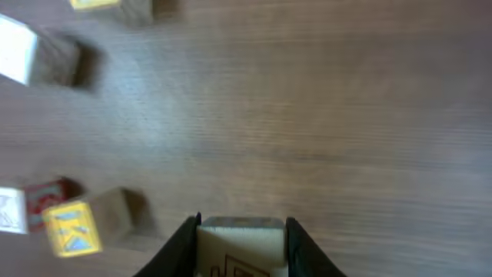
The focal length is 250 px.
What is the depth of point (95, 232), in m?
0.137
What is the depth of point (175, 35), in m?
0.148
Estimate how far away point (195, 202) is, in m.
0.155
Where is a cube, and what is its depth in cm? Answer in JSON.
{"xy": [88, 222], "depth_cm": 13.6}
